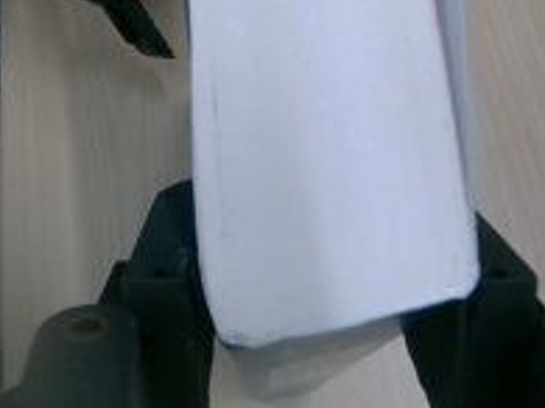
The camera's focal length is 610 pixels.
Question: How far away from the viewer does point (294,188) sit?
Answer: 3.2 in.

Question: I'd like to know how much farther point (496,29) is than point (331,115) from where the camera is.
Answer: Point (496,29) sits 11.0 in further back.

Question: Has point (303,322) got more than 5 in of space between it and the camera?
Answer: No.

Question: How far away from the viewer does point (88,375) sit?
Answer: The camera is 2.6 in from point (88,375).

